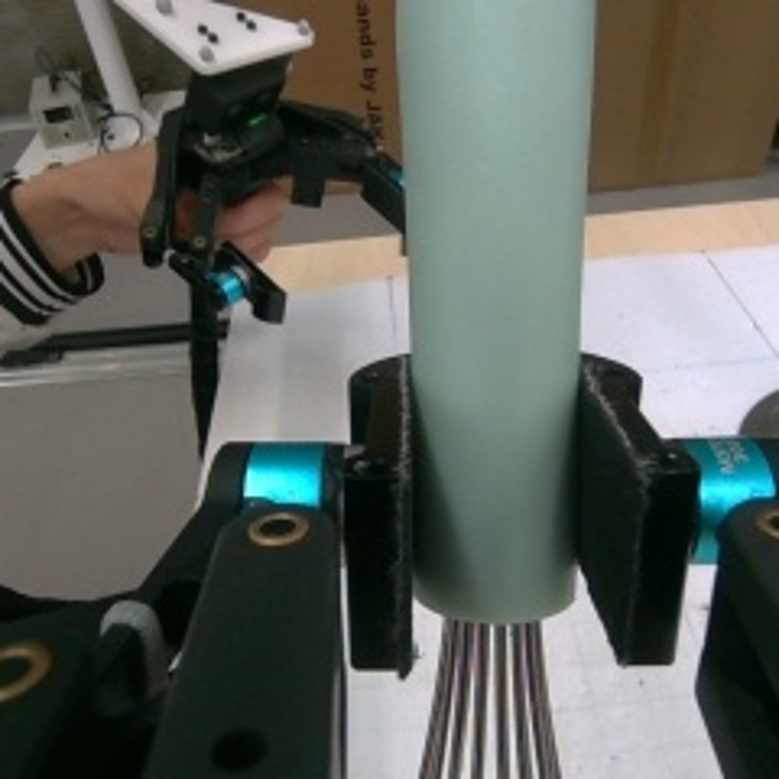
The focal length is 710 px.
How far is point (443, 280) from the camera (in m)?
0.093
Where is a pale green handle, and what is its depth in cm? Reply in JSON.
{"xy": [494, 56], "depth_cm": 8.3}
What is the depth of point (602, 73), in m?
1.841
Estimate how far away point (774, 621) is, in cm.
6.0
